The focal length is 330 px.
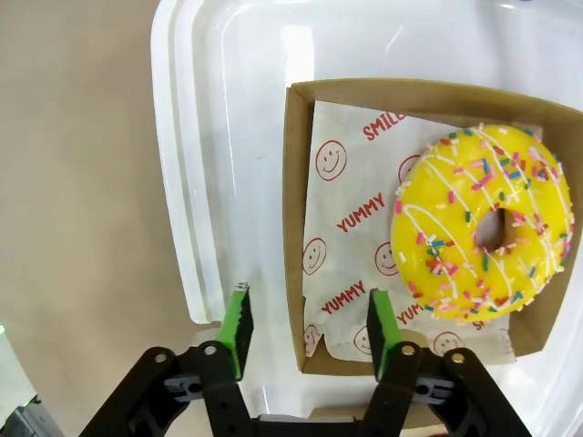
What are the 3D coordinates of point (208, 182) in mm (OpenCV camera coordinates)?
(-38, -19, 145)

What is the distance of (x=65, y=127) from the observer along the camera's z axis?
0.165 meters

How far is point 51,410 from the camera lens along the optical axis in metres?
0.260

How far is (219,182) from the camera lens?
0.152 m

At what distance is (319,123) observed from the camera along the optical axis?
139mm

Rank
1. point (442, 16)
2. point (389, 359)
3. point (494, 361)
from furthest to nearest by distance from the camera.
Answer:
point (494, 361) > point (442, 16) > point (389, 359)

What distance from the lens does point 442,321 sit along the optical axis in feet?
0.532

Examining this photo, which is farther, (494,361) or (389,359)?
(494,361)

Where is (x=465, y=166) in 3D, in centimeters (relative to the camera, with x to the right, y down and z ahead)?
(6.8, -2.3, 11.6)

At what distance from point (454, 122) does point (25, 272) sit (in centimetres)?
30.6

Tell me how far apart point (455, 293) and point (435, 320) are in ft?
0.137

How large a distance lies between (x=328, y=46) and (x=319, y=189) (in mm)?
66

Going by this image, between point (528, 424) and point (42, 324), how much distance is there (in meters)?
0.428

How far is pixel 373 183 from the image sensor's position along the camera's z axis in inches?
5.97

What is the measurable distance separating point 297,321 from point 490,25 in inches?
6.86

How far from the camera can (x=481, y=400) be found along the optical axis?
0.241 ft

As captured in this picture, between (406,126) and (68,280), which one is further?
(68,280)

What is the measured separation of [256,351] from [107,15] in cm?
21.7

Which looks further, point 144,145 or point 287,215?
point 144,145

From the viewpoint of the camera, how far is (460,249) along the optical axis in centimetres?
12.3

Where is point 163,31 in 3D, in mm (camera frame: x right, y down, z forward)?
(-55, -83, 119)

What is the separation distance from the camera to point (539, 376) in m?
0.180

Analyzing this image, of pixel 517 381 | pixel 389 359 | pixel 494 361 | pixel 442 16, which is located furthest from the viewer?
pixel 517 381
